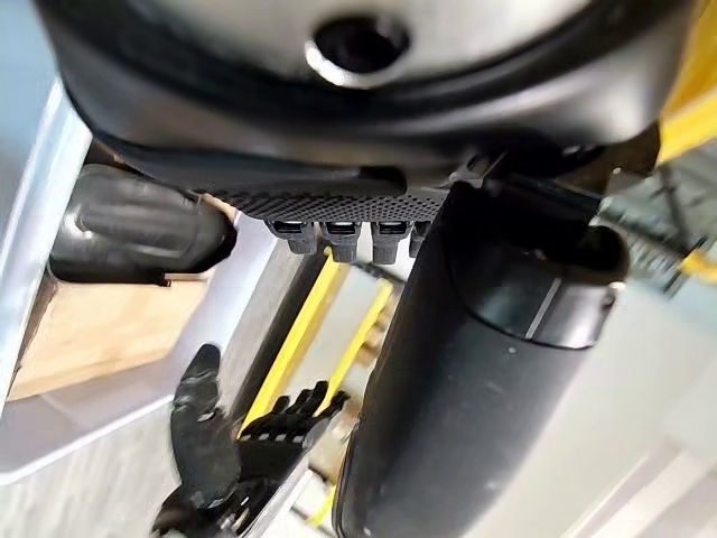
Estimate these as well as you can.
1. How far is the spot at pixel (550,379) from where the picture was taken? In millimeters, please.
~70 millimeters.
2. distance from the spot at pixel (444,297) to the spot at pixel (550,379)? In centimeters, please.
~2.7 centimeters.
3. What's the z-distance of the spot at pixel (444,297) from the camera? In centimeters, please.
~6.9 centimeters.
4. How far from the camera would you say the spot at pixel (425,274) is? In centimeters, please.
~7.1 centimeters.
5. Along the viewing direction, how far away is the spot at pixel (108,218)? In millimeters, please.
~447 millimeters.
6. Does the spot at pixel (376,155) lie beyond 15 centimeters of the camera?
No.
